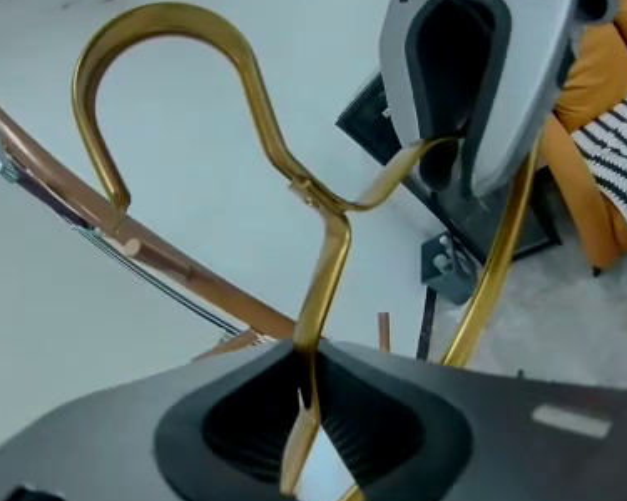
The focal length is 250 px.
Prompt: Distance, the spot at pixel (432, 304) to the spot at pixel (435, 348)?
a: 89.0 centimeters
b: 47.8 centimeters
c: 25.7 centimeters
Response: c: 25.7 centimeters

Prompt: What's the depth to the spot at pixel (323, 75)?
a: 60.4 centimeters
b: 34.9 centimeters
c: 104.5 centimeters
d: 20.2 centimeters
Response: c: 104.5 centimeters

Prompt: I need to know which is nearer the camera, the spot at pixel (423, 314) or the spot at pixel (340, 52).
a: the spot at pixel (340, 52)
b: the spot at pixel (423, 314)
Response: a: the spot at pixel (340, 52)

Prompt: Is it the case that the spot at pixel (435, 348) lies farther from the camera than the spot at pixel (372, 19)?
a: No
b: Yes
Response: b: Yes

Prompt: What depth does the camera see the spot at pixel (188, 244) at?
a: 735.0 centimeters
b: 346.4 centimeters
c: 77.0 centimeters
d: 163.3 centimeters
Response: c: 77.0 centimeters

